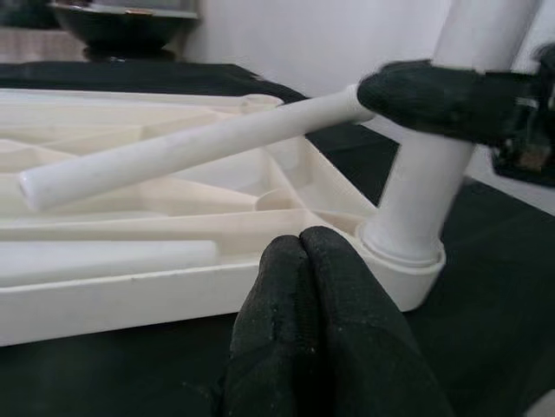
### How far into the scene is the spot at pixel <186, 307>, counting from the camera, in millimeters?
187 mm, roughly.

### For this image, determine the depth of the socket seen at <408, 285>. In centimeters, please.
That's 20.9 cm.

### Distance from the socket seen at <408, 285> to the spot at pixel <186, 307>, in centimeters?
It's about 12.9 cm.

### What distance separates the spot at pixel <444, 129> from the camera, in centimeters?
It's 16.3 cm away.

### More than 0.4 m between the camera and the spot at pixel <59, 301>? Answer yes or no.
No.

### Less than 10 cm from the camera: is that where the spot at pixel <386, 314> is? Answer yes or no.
Yes.

